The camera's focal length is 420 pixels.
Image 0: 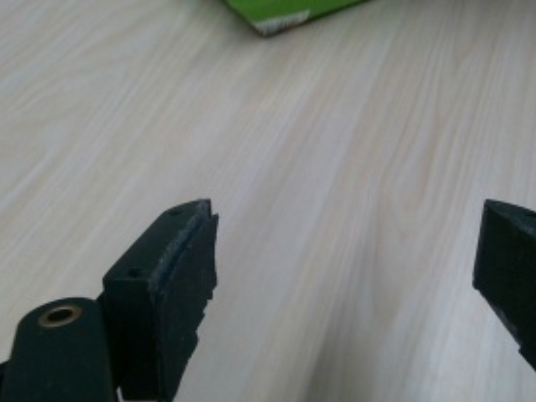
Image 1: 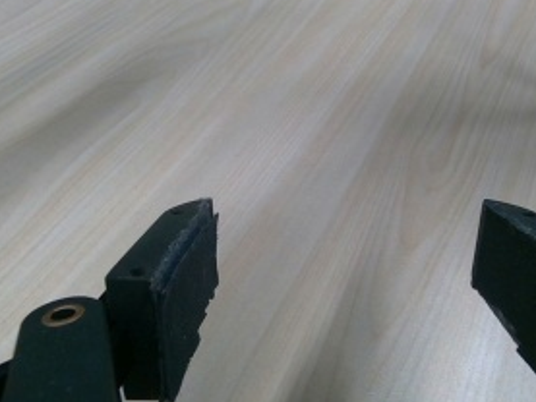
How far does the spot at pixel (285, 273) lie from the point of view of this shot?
177 mm
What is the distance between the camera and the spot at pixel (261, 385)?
151 mm
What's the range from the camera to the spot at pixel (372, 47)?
270 mm
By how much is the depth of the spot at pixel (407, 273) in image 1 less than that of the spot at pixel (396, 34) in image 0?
66 mm
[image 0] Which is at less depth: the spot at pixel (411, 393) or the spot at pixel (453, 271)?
the spot at pixel (411, 393)
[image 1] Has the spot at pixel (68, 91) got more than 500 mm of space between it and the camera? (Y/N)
N
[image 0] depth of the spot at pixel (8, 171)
193 mm
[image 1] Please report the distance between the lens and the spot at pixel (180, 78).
251 mm
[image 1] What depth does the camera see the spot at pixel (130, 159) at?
215 mm
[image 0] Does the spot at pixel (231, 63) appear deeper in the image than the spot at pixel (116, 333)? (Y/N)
Y
